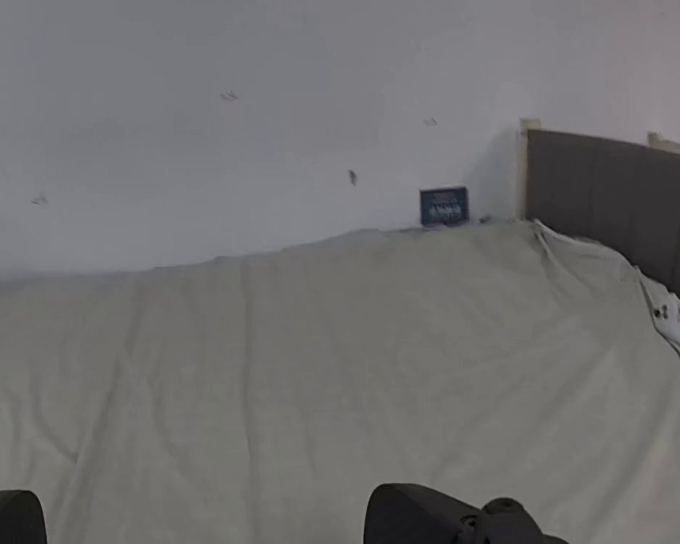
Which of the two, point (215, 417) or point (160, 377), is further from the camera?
point (160, 377)

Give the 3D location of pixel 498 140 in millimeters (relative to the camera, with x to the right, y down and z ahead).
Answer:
(560, -440, 1347)

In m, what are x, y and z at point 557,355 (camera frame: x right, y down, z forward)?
(0.357, 0.122, 0.617)

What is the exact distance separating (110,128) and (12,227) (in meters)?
0.479

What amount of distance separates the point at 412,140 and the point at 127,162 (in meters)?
0.879

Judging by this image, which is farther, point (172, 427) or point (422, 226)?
point (422, 226)

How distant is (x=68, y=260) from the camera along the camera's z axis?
112.3 centimetres

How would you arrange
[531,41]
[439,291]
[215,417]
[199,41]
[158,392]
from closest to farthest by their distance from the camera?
[215,417] < [158,392] < [439,291] < [199,41] < [531,41]

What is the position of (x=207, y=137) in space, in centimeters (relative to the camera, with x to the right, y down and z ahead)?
(-36.8, -40.1, 113.0)

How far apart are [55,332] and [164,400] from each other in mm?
396

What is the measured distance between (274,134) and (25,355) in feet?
2.945

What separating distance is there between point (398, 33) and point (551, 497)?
1.234m

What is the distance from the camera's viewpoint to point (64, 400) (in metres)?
0.508

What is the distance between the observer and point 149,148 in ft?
3.587

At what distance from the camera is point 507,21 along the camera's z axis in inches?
48.35

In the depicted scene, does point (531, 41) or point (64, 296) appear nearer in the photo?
point (64, 296)

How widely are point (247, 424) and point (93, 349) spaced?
370 millimetres

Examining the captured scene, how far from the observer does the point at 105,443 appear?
44.0 cm

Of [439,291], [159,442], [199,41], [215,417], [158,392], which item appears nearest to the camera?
[159,442]

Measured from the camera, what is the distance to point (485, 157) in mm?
1357

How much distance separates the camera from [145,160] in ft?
3.614

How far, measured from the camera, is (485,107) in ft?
4.276

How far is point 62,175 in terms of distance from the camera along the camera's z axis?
1.042 meters
